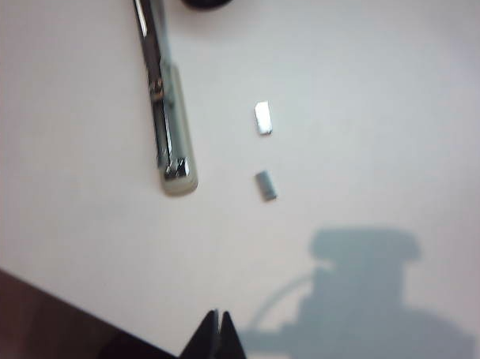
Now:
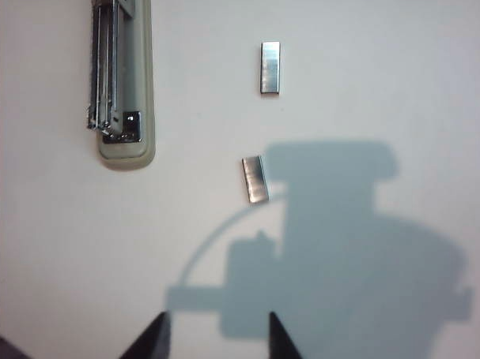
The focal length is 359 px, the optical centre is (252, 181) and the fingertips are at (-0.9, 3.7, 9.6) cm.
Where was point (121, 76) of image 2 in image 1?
[172, 139]
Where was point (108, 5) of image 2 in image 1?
[159, 100]
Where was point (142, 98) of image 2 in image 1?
[186, 150]
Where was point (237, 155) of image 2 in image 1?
[250, 173]
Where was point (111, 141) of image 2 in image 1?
[169, 178]
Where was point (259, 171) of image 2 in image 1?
[267, 180]
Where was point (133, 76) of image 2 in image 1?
[179, 138]
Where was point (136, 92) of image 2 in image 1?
[182, 147]
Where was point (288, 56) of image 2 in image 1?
[274, 109]
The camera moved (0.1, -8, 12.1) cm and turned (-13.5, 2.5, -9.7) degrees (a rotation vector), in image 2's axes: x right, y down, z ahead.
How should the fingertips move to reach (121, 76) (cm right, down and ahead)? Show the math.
Same point in image 1: (172, 139)
Lens distortion: small
With the camera's turn undone = (172, 139) rotated by (13.5, -2.5, 9.7) degrees = (166, 33)
Parallax in x = 166 − 121 = 45 px
Pixels from centre = 166 − 252 = -86 px
Depth = (focal length × move right − pixels from centre × move ahead) / parallax = (359 × 0.1 − (-86) × 12.1) / 45 = (35.9 − (-1040.6)) / 45 = 1076.5 / 45 = 23.9 cm
Right of the camera = (x − centre x) × depth / focal length = (121 − 252) × 23.9 / 359 = -8.7 cm
Down from the camera = (y − centre y) × depth / focal length = (76 − 181) × 23.9 / 359 = -7.0 cm
Offset = (right, down, depth) − fingertips = (-8.7, -7.0, 23.9) − (-0.9, 3.7, 9.6) = (-7.8, -10.7, 14.3) cm
Would closing now pinch that exact spot? no
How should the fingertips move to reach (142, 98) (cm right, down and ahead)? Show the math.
Same point in image 1: (186, 150)
Lens distortion: small
With the camera's turn undone = (186, 150) rotated by (13.5, -2.5, 9.7) degrees = (180, 48)
Parallax in y = 48 − 98 = -50 px
Pixels from centre = 48 − 181 = -133 px
Depth = (focal length × move down − pixels from centre × move ahead) / parallax = (359 × (-8) − (-133) × 12.1) / (-50) = (-2872 − (-1609.3)) / (-50) = -1262.7 / (-50) = 25.3 cm
Right of the camera = (x − centre x) × depth / focal length = (142 − 252) × 25.3 / 359 = -7.8 cm
Down from the camera = (y − centre y) × depth / focal length = (98 − 181) × 25.3 / 359 = -5.8 cm
Offset = (right, down, depth) − fingertips = (-7.8, -5.8, 25.3) − (-0.9, 3.7, 9.6) = (-6.9, -9.5, 15.7) cm
Would closing now pinch that exact spot? no
